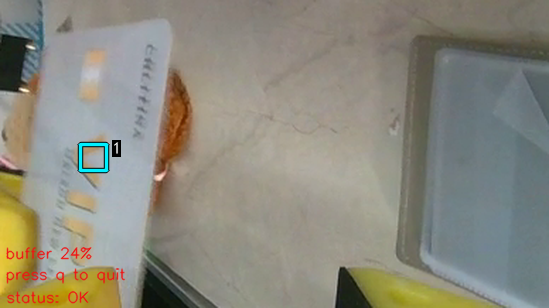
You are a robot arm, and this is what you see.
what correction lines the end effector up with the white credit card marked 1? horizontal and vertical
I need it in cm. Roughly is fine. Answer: left: 3; up: 1
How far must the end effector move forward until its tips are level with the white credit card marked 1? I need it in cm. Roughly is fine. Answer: 3
